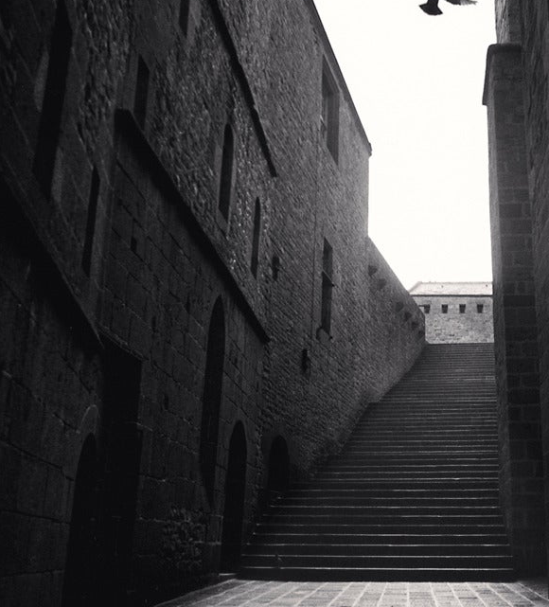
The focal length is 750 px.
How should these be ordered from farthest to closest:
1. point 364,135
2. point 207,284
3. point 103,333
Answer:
point 364,135, point 207,284, point 103,333

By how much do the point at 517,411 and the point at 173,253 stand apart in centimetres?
437

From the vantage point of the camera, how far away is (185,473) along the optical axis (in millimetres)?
7352

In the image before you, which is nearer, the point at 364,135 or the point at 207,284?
the point at 207,284

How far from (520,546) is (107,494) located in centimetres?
464

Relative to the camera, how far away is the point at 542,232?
6.74 m

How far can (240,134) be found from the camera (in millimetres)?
9803

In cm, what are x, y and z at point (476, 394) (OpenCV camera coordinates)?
(431, 194, 1564)

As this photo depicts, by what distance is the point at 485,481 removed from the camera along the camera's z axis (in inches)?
414

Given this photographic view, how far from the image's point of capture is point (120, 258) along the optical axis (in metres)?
5.95

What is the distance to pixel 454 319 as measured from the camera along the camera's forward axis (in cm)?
2808

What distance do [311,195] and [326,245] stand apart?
47.5 inches

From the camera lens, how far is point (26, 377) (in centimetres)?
387

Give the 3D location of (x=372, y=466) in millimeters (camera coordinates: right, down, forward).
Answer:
(1575, 2608, 11916)

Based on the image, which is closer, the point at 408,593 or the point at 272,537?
the point at 408,593

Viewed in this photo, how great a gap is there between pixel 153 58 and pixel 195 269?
6.86 feet

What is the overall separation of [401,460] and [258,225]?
4.50 m

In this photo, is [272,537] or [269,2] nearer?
[272,537]

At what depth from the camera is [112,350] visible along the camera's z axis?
5917 mm

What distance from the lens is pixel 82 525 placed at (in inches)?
221

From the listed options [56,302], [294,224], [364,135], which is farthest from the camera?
[364,135]

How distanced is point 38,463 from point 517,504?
19.0 feet

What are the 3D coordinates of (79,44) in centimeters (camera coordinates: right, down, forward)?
(-119, -160, 474)
